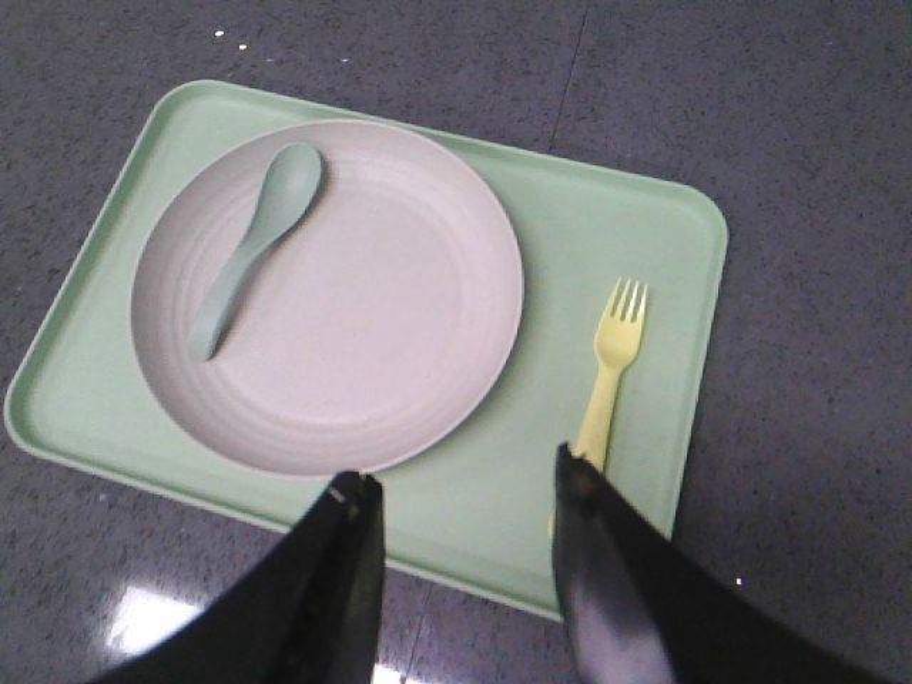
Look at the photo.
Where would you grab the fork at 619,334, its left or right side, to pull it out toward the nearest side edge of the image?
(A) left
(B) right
(B)
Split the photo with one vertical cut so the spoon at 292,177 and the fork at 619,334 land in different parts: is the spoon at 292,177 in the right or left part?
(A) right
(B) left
(B)
